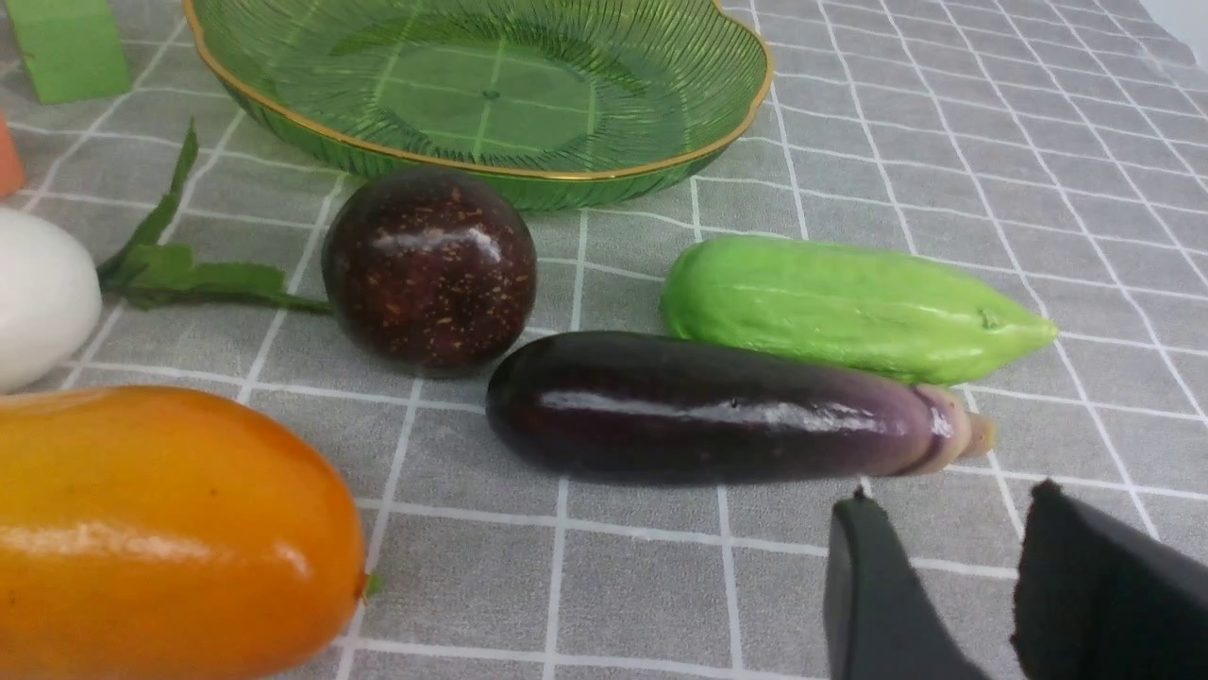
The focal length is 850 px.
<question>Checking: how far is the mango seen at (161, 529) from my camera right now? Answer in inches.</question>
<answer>6.3 inches</answer>
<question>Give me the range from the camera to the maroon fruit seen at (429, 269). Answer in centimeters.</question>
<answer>23.8 centimeters</answer>
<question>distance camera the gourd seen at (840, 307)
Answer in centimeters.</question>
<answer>27.2 centimeters</answer>
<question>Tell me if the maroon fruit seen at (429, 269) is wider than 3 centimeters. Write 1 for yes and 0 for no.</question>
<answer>1</answer>
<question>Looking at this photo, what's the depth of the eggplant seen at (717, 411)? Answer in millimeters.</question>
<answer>241 millimeters</answer>
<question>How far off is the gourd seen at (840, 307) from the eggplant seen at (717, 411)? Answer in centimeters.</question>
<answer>6.1 centimeters</answer>
